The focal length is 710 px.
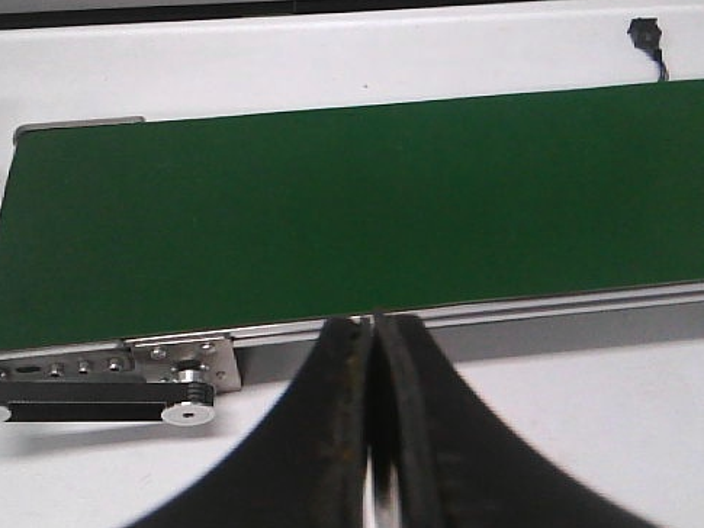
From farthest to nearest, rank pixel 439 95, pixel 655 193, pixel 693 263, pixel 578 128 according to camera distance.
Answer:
pixel 439 95 > pixel 578 128 > pixel 655 193 > pixel 693 263

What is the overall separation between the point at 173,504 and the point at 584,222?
0.36m

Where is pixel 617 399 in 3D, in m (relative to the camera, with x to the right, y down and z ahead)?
(0.153, 0.078, 0.419)

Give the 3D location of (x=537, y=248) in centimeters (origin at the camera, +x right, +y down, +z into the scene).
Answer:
(10.2, -0.8, 39.0)

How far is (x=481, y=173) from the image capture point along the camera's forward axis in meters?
0.42

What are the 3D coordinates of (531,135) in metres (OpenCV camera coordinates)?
(0.111, -0.079, 0.433)

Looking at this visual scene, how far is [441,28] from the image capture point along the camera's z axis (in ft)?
1.93

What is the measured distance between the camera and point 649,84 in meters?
0.46

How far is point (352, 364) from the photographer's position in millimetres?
99

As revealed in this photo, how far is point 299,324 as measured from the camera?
370 millimetres

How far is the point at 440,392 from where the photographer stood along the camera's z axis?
0.09 m

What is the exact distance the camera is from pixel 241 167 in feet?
1.38

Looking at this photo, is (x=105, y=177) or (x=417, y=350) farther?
(x=105, y=177)

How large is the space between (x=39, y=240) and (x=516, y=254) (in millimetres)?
260

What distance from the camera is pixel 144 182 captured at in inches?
16.38

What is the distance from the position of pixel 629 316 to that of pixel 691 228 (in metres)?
0.07

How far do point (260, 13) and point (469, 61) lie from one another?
0.604ft

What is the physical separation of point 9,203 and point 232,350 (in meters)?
0.16

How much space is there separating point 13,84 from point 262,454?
56.0 centimetres

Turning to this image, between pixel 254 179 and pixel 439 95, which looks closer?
pixel 254 179

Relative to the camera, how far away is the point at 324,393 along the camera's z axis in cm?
9.2

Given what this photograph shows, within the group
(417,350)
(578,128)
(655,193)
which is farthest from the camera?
(578,128)

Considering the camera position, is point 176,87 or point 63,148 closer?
point 63,148
